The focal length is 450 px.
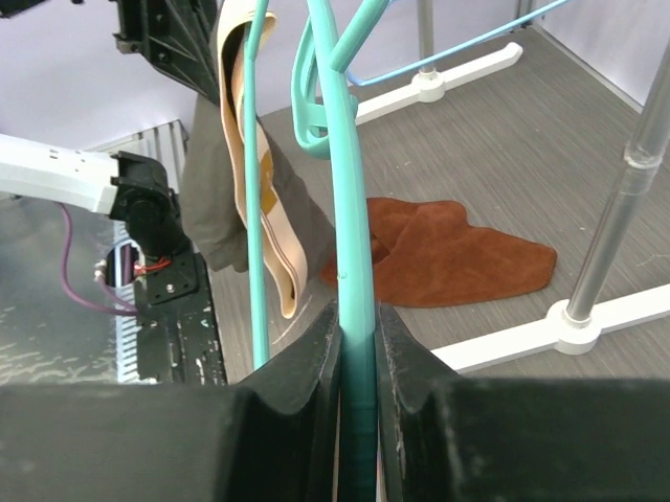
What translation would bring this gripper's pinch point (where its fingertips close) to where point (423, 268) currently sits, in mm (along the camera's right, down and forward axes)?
(99, 1, 386)

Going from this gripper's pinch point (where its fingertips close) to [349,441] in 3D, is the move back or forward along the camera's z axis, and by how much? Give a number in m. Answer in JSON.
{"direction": "back", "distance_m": 0.048}

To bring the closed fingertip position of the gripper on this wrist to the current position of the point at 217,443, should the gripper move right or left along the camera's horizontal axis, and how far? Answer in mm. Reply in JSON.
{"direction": "left", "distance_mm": 17}

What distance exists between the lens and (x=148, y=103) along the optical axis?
847mm

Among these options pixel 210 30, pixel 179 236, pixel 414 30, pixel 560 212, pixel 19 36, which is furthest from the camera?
pixel 414 30

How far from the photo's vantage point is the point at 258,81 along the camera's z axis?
33.73 inches

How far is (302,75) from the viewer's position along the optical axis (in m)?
0.173

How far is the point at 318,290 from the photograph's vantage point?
0.597 meters

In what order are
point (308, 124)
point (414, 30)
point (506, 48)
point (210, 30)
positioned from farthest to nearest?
point (414, 30) > point (506, 48) > point (210, 30) > point (308, 124)

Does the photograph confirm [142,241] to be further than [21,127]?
No

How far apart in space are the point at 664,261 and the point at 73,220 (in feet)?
2.834

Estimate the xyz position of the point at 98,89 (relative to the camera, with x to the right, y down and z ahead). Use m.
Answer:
(-0.402, -0.277, 0.804)

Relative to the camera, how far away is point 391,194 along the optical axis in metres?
0.675

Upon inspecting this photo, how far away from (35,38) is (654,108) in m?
0.830

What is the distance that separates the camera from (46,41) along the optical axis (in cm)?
72.9

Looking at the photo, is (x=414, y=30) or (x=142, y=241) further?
(x=414, y=30)

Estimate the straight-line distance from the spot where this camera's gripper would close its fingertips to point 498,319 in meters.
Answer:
0.423

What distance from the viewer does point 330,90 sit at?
0.140 m

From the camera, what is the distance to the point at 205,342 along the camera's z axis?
0.582 m

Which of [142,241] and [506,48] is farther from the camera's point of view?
[506,48]

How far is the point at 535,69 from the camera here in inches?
31.01

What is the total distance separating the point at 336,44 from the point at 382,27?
2.594ft

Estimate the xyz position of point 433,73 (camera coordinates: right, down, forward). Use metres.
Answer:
(0.171, -0.304, 0.769)

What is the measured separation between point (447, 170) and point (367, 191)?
0.411 ft

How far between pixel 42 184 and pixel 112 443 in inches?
23.19

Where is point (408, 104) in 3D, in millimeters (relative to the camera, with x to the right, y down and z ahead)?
(131, -257, 787)

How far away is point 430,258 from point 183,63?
33.1cm
